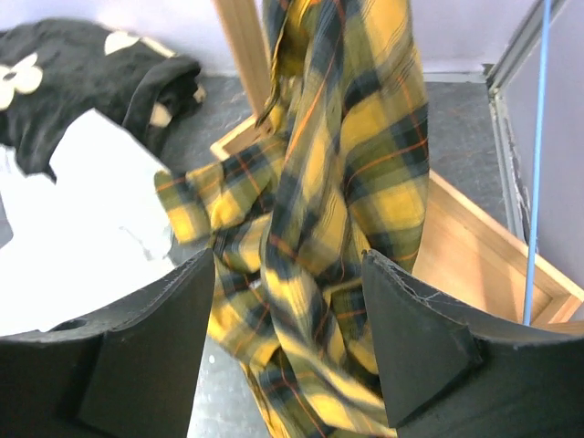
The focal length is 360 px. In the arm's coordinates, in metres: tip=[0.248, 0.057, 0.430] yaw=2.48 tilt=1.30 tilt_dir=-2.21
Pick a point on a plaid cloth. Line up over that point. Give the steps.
Plaid cloth: pixel (288, 212)
Where the gripper would land: (297, 297)
Gap right in the picture ~ -0.003 m
Gap up in the picture ~ 0.043 m
Picture right, in the arm's axes = (cos(yaw), sin(yaw)) = (cos(2.48), sin(2.48)) = (-0.789, 0.614)
Picture up, in the arm's axes = (-sin(yaw), cos(yaw)) = (-0.614, -0.789)
Move = gap right * picture right + gap up * picture up = -0.003 * (-0.789, 0.614) + 0.043 * (-0.614, -0.789) = (-0.024, -0.036) m
Target = tip + move = (0.248, 0.057) + (-0.024, -0.036) = (0.224, 0.021) m
Length of the move = sqrt((-0.024)**2 + (-0.036)**2) = 0.043 m
Already lined up (within 0.02 m)? 0.043 >= 0.02, so no
